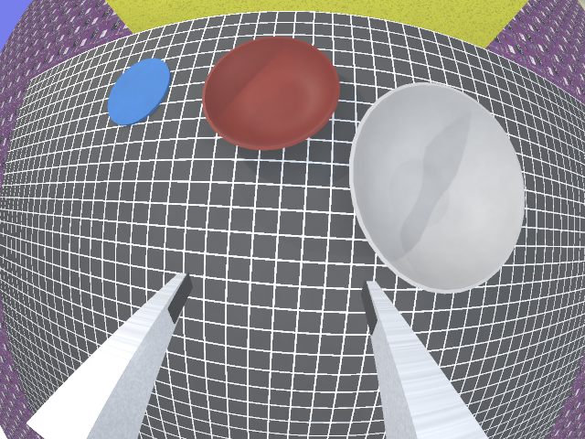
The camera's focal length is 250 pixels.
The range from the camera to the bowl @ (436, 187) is 23.3 cm.
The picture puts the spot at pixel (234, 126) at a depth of 23.8 cm.
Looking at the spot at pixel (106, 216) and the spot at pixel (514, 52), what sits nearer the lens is the spot at pixel (106, 216).
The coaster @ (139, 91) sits 25.5 cm from the camera.
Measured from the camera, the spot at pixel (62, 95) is 27.0 cm away.
